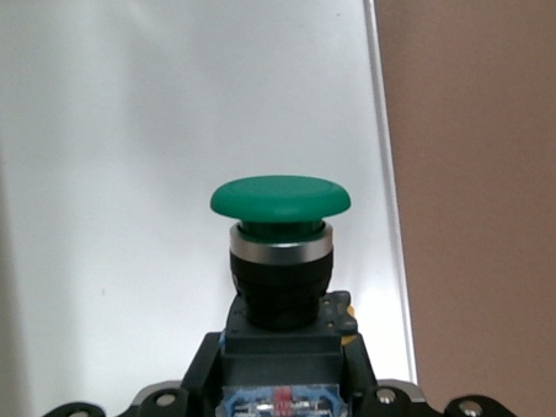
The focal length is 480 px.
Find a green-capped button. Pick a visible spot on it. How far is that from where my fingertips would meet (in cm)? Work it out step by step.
Where the fingertips would meet: at (284, 357), depth ≈ 16.4 cm
Green-capped button: at (258, 199), depth ≈ 12.7 cm
Ahead = object depth - fingertip depth = 12.7 - 16.4 = -3.7 cm
Right of the fingertips ≈ -0.4 cm
Down from the fingertips ≈ -5.6 cm
Distance = √(ahead² + right² + down²) = √((-3.7)² + (-0.4)² + (-5.6)²) = 6.7 cm
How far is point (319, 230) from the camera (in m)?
0.133
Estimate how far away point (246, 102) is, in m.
0.214
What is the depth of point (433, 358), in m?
0.297
